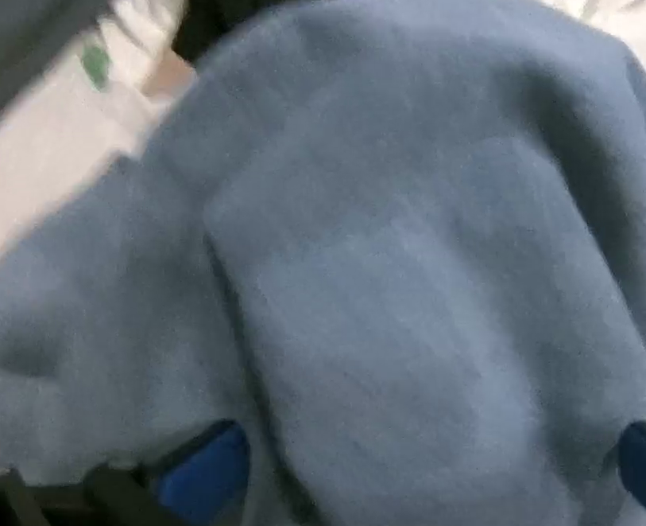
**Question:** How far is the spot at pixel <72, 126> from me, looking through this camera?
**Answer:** It's roughly 305 mm from the lens.

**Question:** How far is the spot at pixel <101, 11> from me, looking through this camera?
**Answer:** It's roughly 349 mm from the lens.

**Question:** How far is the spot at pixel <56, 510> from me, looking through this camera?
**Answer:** It's roughly 83 mm from the lens.

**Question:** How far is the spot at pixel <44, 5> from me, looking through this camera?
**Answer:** It's roughly 318 mm from the lens.

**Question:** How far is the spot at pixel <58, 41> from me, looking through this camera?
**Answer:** It's roughly 337 mm from the lens.

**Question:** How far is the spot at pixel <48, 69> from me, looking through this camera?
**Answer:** It's roughly 338 mm from the lens.

